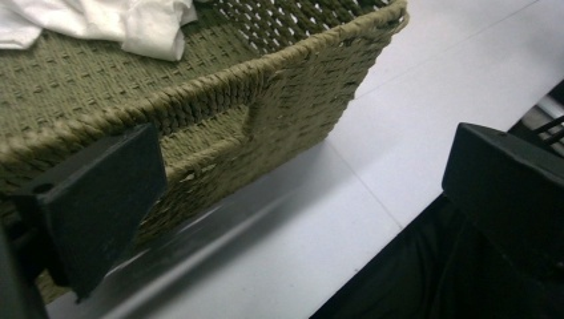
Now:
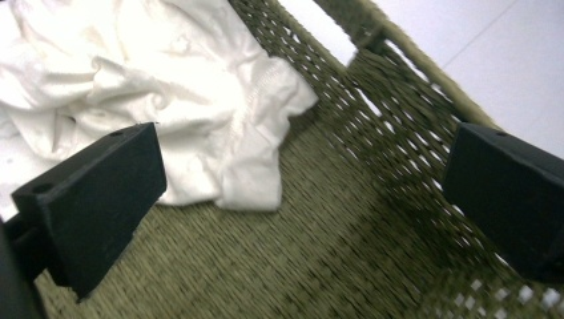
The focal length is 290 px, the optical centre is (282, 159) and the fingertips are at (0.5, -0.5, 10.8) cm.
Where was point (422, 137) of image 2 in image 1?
out of view
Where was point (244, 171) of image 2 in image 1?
[147, 13]
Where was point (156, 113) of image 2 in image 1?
out of view
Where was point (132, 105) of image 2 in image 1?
out of view
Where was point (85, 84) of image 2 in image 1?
out of view
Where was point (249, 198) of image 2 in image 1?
[149, 37]
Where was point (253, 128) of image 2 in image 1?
out of view
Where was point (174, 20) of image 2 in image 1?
out of view
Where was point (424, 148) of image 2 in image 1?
out of view
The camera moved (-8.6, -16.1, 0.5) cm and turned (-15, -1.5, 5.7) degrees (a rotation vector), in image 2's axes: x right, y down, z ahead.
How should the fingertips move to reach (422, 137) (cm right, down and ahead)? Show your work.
Match in image 1: out of view, so can't triangulate
Depth by eye ≈ 14.7 cm
Right of the camera = (x - centre x) × depth / focal length = (422 - 282) × 14.7 / 290 = 7.1 cm
Down from the camera = (y - centre y) × depth / focal length = (137 - 159) × 14.7 / 290 = -1.1 cm
From the fingertips = (right, down, depth) - fingertips = (7.1, -1.1, 14.7) - (0.5, -0.5, 10.8) = (6.6, -0.6, 3.9) cm
Is that point where the fingertips would close? no
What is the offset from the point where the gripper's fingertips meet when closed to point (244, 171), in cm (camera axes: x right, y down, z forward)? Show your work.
Match in image 1: (147, 13)
Lens distortion: small
Corrected for the turn = (147, 13) rotated by (15, 1.5, -5.7) degrees = (112, -78)
Shift in y = -78 - 171 = -249 px
Pixels from centre = -78 - 159 = -237 px
Depth = (focal length × move down - pixels from centre × move ahead) / shift = (290 × (-16.1) - (-237) × 0.5) / (-249) = (-4669 - (-118.5)) / (-249) = -4550.5 / (-249) = 18.3 cm
Right of the camera = (x - centre x) × depth / focal length = (244 - 282) × 18.3 / 290 = -2.4 cm
Down from the camera = (y - centre y) × depth / focal length = (171 - 159) × 18.3 / 290 = 0.8 cm
From the fingertips = (right, down, depth) - fingertips = (-2.4, 0.8, 18.3) - (0.5, -0.5, 10.8) = (-2.9, 1.3, 7.5) cm
Is that point where the fingertips would close? no
